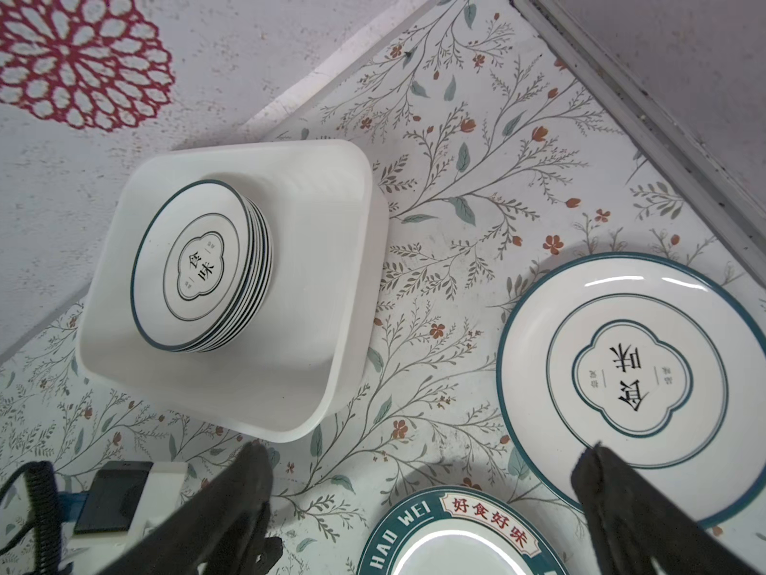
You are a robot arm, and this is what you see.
Operator: How far ahead of the fingertips, in the direction they point, is the teal-rimmed plate @ <452, 533>?
1: 12.8 centimeters
2: 6.2 centimeters
3: 8.9 centimeters
4: 4.3 centimeters
Robot: 3
Operator: In this camera frame, is the teal-rimmed plate @ <452, 533> above or below where the gripper is pointing, i.e. should it move up or down?
1: down
2: up
Robot: 1
Operator: To grab the top plate @ <638, 364>, do I steer left or right?
1: left
2: right
Robot: 2
Operator: What forward distance along the tool axis separates the fingertips from the top plate @ <638, 364>?
1: 13.4 centimeters
2: 3.9 centimeters
3: 7.2 centimeters
Robot: 1
Operator: Work out how far left or right the teal-rimmed plate @ <452, 533> is from the claw. (Unit: centimetres)
Robot: Right: 1.6 centimeters
